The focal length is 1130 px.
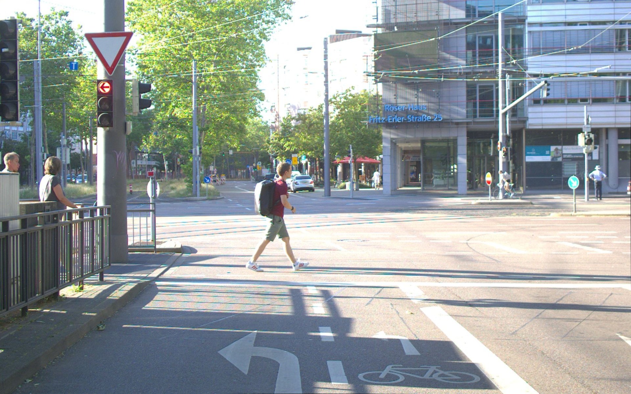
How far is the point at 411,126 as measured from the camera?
76400 millimetres

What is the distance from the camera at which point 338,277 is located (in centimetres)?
1675

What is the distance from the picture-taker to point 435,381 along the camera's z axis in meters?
8.32

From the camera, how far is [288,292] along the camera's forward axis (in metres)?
14.6

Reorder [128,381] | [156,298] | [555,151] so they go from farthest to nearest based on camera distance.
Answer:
[555,151] > [156,298] > [128,381]

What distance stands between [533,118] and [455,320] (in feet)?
209

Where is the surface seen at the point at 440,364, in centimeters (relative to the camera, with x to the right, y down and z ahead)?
(102, 138, 911)

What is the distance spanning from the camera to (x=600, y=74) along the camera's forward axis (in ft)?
236

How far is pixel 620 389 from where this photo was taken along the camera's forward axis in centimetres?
813

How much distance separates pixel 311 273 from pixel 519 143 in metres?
63.9

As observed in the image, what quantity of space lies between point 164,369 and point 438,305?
5293mm

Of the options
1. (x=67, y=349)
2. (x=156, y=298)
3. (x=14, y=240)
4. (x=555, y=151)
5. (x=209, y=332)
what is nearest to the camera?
(x=67, y=349)

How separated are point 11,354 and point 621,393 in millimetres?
4613

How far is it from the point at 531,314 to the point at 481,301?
3.96 feet

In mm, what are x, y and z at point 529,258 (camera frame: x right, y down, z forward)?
(3992, 1195, 20771)

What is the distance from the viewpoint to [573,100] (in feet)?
237

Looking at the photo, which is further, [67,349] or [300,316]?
[300,316]

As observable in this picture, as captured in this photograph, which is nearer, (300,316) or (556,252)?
(300,316)

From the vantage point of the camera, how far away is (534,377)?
847cm

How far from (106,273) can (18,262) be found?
434 cm

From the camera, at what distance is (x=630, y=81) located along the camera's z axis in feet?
236

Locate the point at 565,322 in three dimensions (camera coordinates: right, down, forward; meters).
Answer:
(2.64, 1.35, 11.79)

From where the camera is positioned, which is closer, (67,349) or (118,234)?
(67,349)
